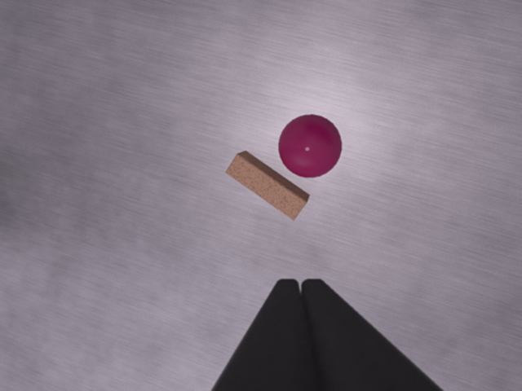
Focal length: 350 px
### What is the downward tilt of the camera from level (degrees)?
73°.

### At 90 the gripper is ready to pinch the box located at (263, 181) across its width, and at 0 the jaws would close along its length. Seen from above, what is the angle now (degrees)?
33°.

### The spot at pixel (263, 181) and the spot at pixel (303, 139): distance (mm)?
41 millimetres.

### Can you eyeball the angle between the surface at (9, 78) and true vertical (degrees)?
90°.

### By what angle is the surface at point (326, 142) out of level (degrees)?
35°.

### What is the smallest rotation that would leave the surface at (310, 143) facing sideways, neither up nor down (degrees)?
80°.

